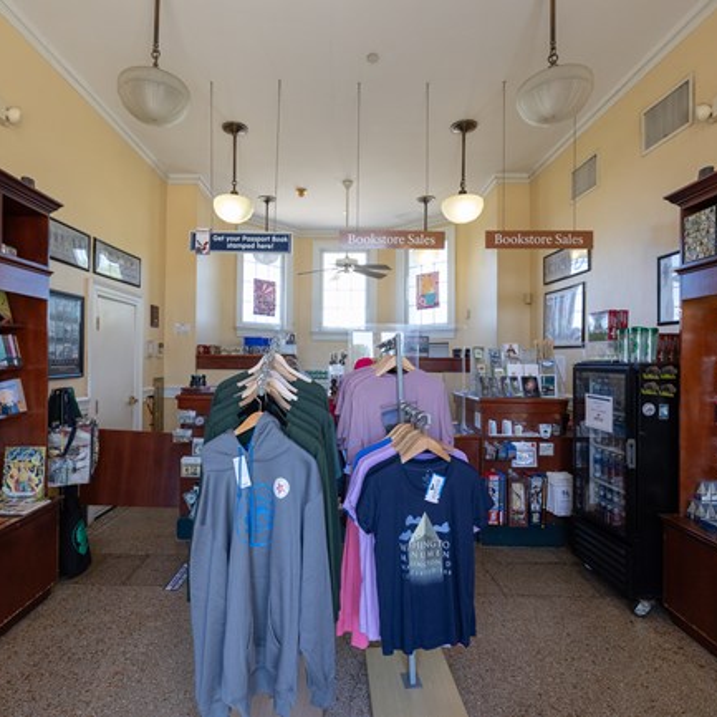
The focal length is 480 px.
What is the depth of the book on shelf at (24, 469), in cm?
314.6
